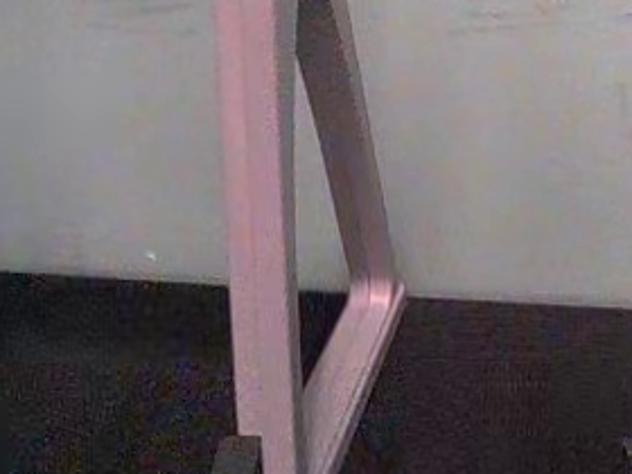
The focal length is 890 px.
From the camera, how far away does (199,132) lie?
470 mm

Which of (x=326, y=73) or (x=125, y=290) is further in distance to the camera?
(x=125, y=290)

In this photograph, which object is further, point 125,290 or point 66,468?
point 125,290

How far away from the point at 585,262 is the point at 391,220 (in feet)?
0.33

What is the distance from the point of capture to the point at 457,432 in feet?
1.21

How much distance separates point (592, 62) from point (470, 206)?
0.09 meters

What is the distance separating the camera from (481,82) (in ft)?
1.34

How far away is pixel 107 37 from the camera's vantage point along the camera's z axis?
1.506 ft

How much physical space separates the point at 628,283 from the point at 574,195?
55mm

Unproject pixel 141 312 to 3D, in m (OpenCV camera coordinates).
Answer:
(-0.092, 0.040, 0.487)

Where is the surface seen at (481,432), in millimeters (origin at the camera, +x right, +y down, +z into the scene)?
(69, 80, 368)

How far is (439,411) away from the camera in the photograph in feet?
1.25

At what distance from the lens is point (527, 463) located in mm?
349

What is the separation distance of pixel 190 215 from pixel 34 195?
0.310 ft

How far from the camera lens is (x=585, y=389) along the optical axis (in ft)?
1.26

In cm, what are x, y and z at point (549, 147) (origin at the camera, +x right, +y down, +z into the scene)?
(11.2, -4.3, 41.5)

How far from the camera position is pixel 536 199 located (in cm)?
42.9

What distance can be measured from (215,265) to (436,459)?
19.6cm

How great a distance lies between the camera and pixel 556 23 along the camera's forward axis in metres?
0.39

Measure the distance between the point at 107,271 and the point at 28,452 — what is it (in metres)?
0.15
